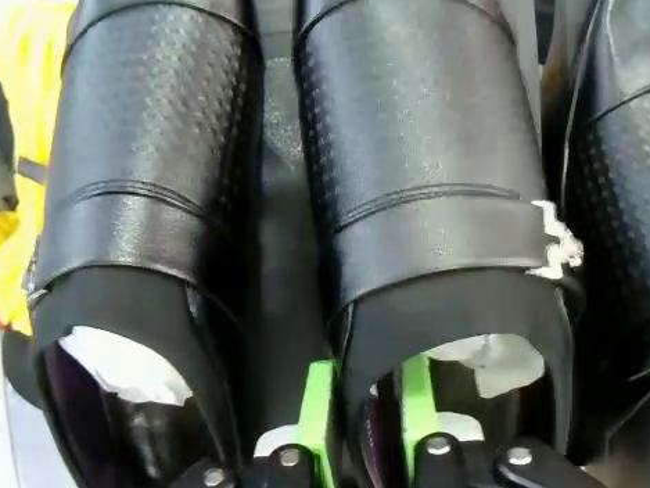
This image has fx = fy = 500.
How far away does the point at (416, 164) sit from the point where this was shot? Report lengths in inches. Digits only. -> 5.1
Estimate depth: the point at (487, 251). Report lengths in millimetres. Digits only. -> 121
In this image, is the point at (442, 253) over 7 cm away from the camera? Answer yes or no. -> yes
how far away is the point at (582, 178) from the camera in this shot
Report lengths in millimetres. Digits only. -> 181
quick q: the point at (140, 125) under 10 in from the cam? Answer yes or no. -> yes
